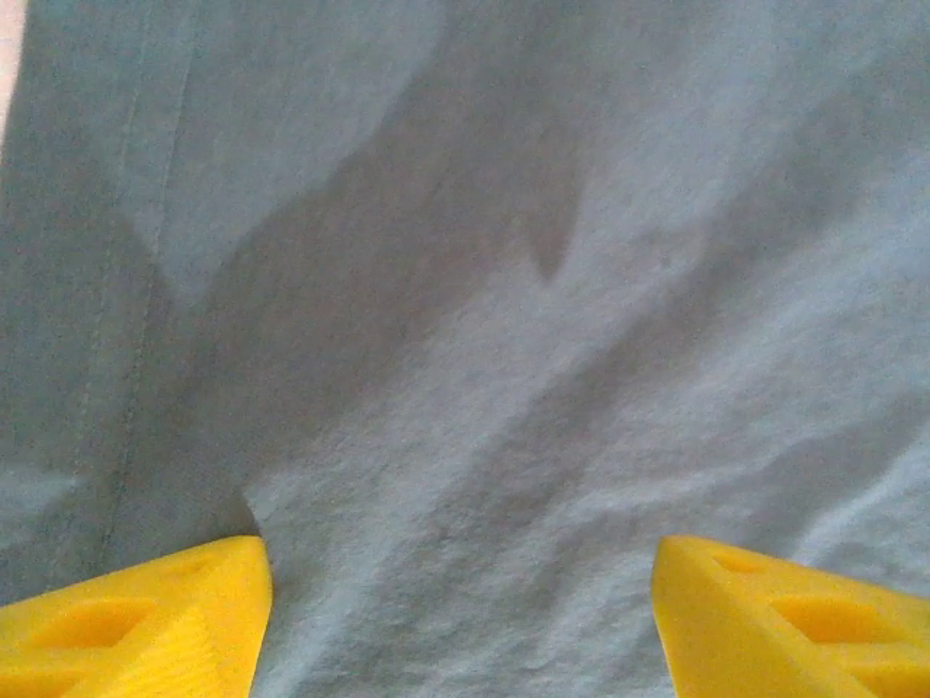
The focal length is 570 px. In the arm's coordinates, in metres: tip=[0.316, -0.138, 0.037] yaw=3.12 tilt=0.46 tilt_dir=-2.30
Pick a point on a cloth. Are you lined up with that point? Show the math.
Cloth: pixel (486, 297)
Going straight down, the gripper lands at: (431, 523)
Offset right in the image ≈ 0.010 m
Offset up in the image ≈ 0.043 m
Image right, in the arm's axes = (cos(yaw), sin(yaw)) = (cos(3.12), sin(3.12)) = (-1.000, 0.022)
Image up, in the arm's axes = (-sin(yaw), cos(yaw)) = (-0.022, -1.000)
Move = offset right * image right + offset up * image up = 0.010 * (-1.000, 0.022) + 0.043 * (-0.022, -1.000) = (-0.011, -0.043) m
New position = tip + move = (0.316, -0.138) + (-0.011, -0.043) = (0.305, -0.181) m
Distance to move = sqrt((-0.011)^2 + (-0.043)^2) = 0.044 m
Lined up (within 0.02 m)? 0.044 >= 0.02, so no
